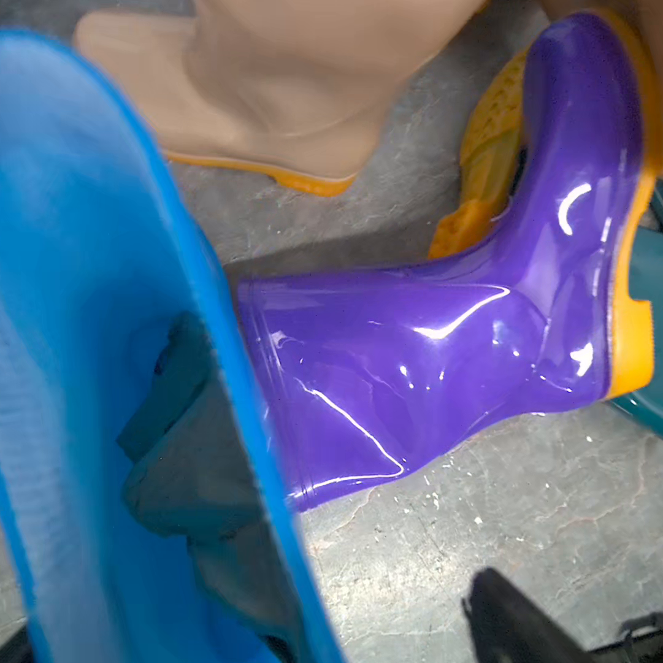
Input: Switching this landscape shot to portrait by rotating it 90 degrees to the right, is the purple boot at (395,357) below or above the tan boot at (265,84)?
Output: below
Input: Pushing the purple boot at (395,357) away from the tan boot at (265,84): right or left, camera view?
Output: right
